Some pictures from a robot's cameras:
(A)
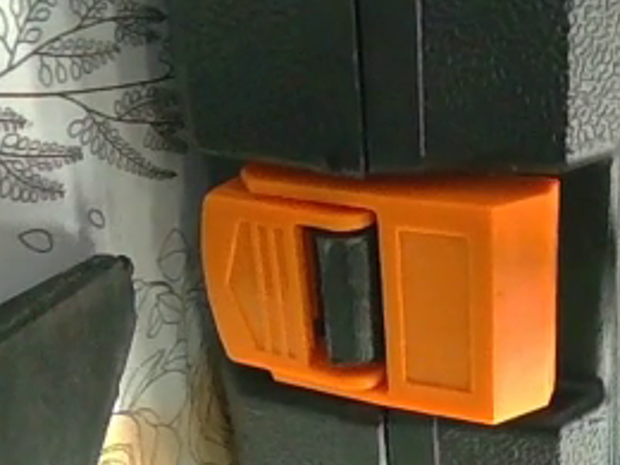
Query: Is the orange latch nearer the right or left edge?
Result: right
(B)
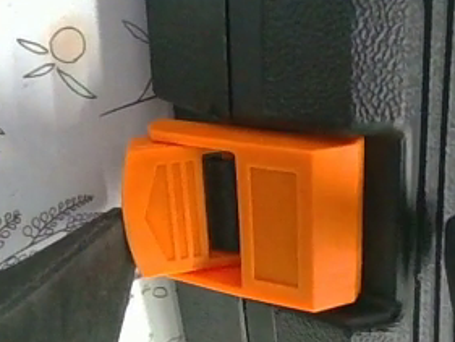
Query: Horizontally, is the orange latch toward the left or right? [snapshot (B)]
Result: right
